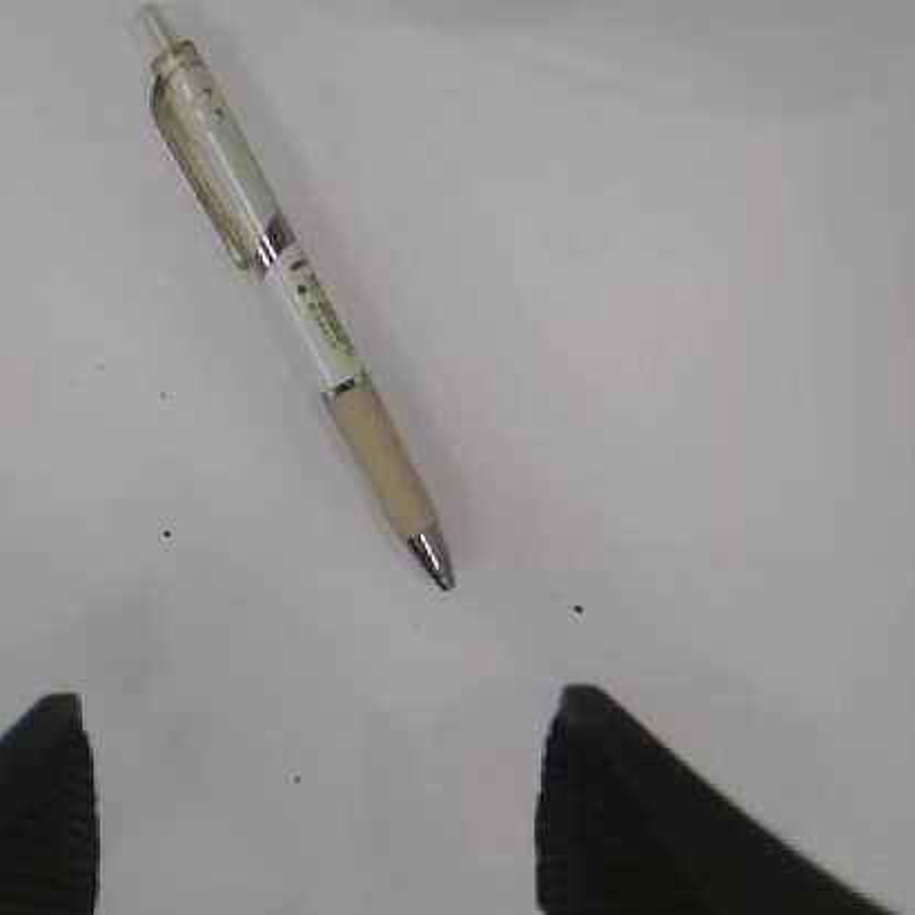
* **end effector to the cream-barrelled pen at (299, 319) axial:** 0.142 metres
